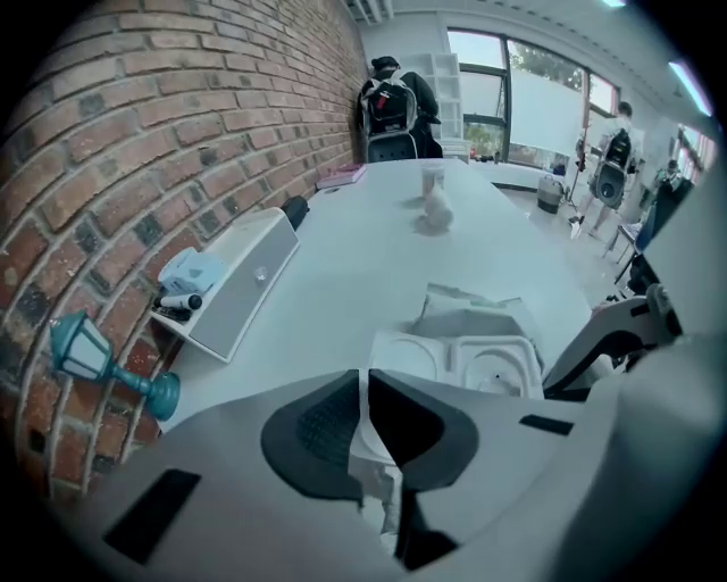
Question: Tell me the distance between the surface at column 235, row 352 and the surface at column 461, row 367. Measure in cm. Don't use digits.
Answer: Twenty-four centimetres

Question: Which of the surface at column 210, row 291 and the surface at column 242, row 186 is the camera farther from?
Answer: The surface at column 242, row 186

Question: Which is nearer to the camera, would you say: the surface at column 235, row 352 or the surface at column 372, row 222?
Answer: The surface at column 235, row 352

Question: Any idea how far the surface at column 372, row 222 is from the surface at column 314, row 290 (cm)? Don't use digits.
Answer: Nineteen centimetres

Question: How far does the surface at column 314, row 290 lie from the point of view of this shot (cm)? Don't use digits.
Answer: Twenty-three centimetres

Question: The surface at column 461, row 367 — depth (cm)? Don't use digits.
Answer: Ten centimetres

